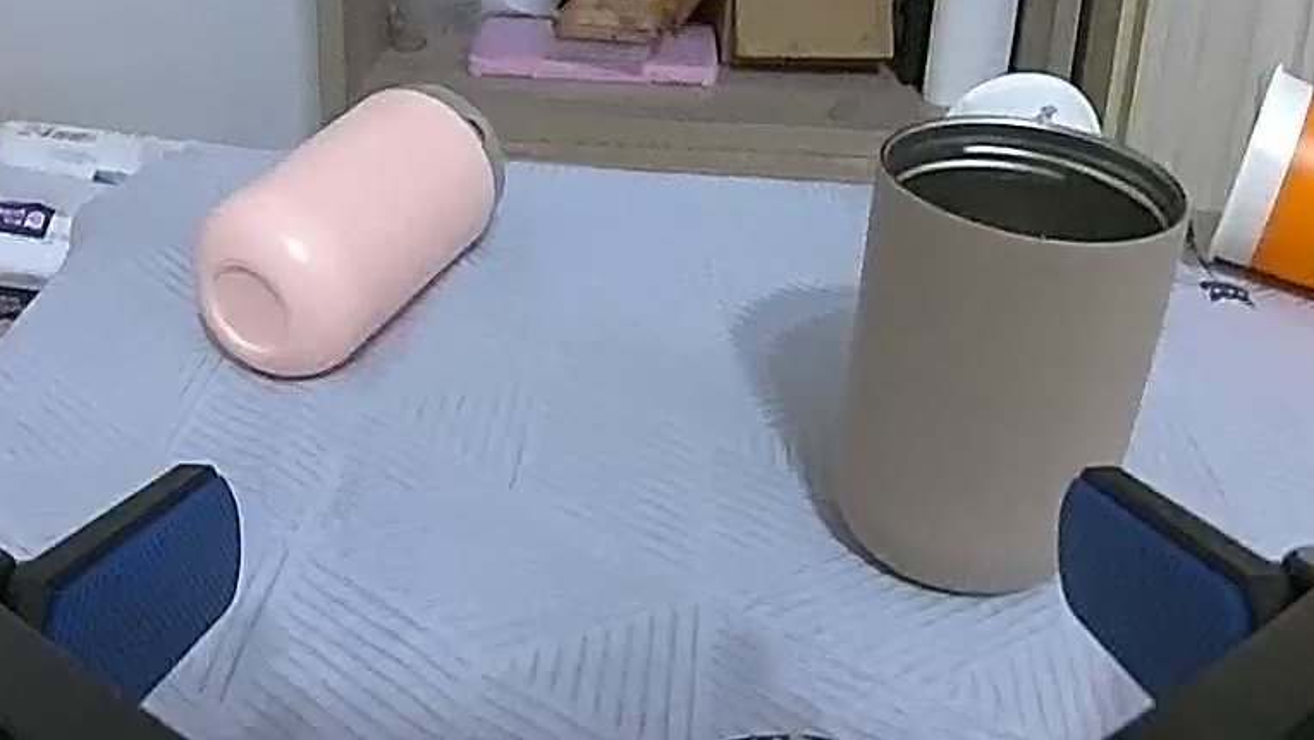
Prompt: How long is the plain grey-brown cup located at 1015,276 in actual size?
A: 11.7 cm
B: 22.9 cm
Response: A

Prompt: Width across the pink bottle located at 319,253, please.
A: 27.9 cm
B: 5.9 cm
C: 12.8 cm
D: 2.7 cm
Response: B

